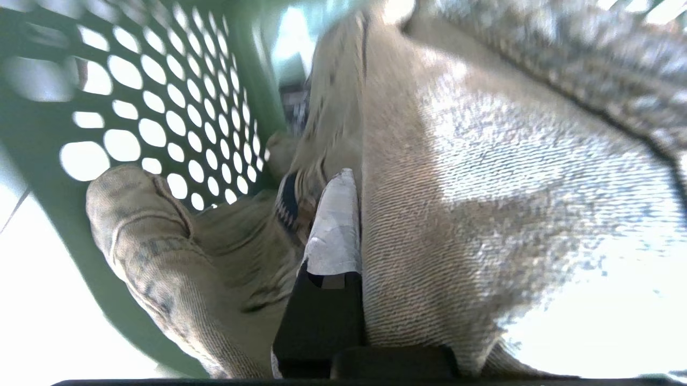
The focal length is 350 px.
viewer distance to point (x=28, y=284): 499 mm.
